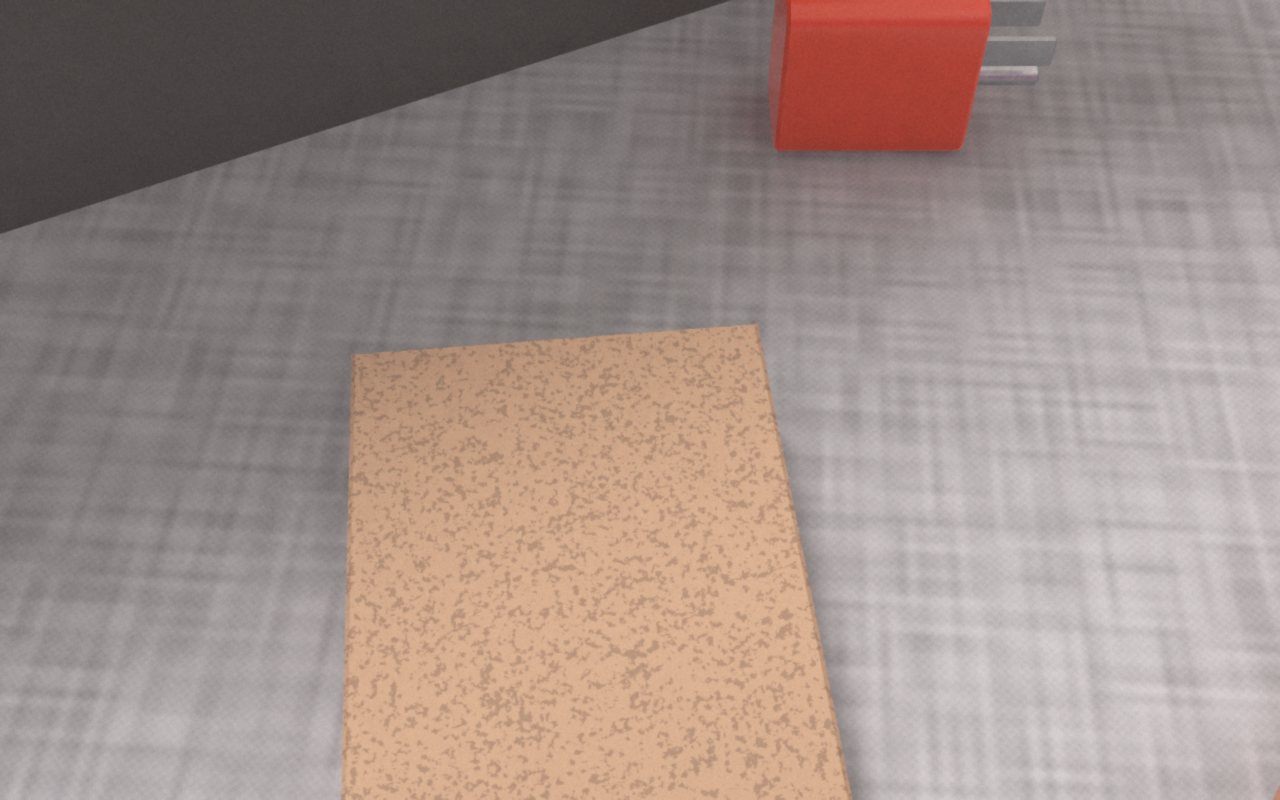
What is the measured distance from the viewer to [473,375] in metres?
0.247

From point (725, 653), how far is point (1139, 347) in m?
0.117

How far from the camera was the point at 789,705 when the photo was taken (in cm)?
21.0

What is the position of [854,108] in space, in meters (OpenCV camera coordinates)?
(0.044, -0.060, 0.305)

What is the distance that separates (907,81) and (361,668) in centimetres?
16.3

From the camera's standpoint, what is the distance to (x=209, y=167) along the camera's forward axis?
1.032 ft

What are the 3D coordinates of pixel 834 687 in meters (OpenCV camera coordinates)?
(0.031, 0.046, 0.240)

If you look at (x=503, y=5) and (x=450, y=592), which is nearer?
(x=450, y=592)

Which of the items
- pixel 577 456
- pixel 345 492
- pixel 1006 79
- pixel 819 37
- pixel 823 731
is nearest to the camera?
pixel 823 731

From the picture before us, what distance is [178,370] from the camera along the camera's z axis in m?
0.280

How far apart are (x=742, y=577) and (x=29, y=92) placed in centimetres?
16.7

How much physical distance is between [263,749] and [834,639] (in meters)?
0.093

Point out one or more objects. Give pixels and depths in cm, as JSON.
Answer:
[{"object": "plug", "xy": [893, 70], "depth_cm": 29.7}]

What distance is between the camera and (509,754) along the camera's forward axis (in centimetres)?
20.6

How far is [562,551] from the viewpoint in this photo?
0.742 feet

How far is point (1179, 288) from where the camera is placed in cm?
29.4

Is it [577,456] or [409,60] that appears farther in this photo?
[409,60]

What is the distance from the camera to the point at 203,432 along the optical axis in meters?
0.271
